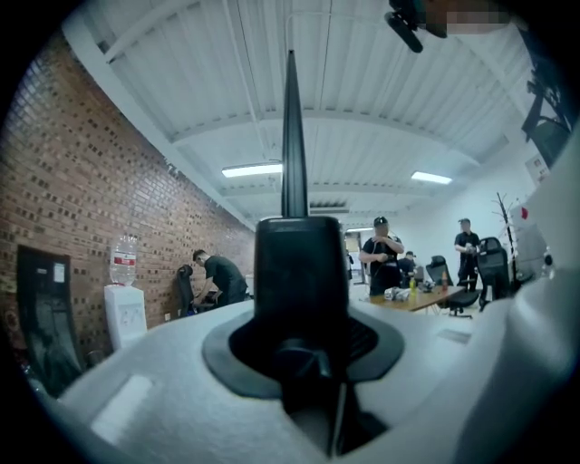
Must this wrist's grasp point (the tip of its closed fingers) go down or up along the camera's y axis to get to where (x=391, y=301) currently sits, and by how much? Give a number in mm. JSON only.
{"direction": "down", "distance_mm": 533}

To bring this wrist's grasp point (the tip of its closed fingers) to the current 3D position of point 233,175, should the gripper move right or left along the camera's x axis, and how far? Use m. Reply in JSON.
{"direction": "left", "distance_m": 0.809}

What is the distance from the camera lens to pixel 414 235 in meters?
3.15

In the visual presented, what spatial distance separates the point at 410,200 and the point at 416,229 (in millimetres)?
847

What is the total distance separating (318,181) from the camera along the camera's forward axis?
255.2 centimetres

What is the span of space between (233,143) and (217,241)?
1704 mm

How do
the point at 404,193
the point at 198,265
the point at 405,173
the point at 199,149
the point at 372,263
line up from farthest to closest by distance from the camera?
the point at 404,193 > the point at 405,173 > the point at 198,265 > the point at 199,149 > the point at 372,263

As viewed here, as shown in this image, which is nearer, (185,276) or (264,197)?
(185,276)

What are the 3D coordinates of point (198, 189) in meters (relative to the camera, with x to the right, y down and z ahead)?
(-1.459, -0.621, 1.841)

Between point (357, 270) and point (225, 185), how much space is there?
16.833 ft

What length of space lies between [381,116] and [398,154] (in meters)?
0.87

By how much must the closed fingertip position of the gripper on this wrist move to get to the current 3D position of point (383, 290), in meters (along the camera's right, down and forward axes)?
(0.939, 0.580, 1.086)

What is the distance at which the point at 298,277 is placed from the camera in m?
0.07

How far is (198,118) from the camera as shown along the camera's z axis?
112.4 centimetres

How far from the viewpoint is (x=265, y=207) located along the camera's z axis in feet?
11.38

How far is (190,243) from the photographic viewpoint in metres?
1.68

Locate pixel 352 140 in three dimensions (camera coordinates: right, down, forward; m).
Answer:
(0.810, -1.223, 1.578)

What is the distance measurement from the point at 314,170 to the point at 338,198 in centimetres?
121.7

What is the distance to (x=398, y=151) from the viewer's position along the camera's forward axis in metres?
1.64

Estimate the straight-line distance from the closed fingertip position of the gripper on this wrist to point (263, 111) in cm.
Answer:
175.3

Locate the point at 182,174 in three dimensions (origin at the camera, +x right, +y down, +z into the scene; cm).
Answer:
(-148.6, -74.8, 147.8)

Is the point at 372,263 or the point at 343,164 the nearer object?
the point at 372,263

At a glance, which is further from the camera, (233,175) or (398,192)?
(398,192)

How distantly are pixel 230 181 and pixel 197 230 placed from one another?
3.689 ft

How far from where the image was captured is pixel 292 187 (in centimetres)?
8.8

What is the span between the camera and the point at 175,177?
4.474 ft

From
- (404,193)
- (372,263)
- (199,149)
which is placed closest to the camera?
(372,263)
